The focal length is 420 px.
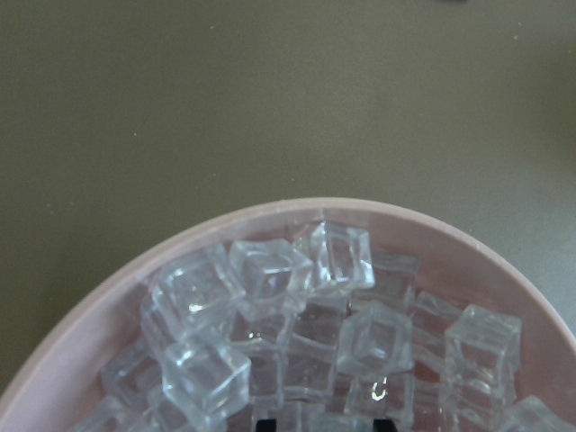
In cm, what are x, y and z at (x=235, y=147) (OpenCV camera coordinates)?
(-3.0, -3.7, 22.8)

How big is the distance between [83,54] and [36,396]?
16.5 cm

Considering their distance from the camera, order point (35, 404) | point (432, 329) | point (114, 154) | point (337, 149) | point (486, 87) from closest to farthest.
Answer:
point (35, 404), point (432, 329), point (114, 154), point (337, 149), point (486, 87)

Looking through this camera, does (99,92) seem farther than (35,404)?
Yes

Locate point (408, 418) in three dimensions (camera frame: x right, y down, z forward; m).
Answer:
(0.048, 0.082, 0.168)

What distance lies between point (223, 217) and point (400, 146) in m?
0.116

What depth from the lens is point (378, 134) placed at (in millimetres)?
251

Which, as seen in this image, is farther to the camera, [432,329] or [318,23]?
[318,23]

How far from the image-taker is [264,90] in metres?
0.238

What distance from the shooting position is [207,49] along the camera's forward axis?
0.234 m

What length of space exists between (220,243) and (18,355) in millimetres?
106

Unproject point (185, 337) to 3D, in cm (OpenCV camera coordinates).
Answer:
(-3.9, 4.6, 15.6)

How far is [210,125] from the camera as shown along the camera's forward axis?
227 mm

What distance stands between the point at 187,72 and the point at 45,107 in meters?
0.074

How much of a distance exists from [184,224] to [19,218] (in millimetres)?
76

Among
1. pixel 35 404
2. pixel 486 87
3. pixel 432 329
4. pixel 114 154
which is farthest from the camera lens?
pixel 486 87

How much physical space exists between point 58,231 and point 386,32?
22.3cm

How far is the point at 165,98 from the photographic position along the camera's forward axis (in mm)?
224

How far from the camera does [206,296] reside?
0.164 meters

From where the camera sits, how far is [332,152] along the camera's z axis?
242 mm

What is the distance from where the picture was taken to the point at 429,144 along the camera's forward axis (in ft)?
0.849

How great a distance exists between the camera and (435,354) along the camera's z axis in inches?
7.12

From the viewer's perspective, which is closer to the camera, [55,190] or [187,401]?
[187,401]
